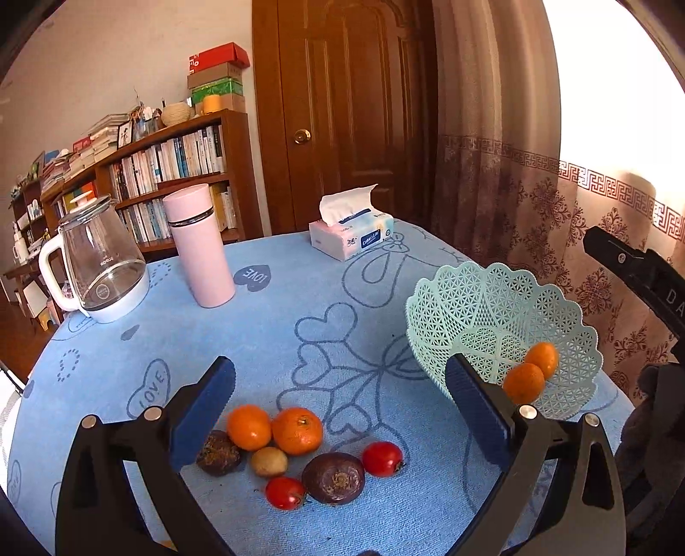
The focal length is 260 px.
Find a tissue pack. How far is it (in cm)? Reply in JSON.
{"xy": [351, 233], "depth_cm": 41.5}
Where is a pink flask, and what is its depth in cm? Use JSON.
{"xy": [199, 246], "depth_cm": 29.6}
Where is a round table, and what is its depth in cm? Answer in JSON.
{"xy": [129, 342], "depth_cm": 26.7}
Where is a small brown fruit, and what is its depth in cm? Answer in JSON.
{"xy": [269, 461], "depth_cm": 15.2}
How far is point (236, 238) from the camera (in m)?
1.051
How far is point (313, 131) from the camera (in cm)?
103.9
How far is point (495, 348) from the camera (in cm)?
24.5
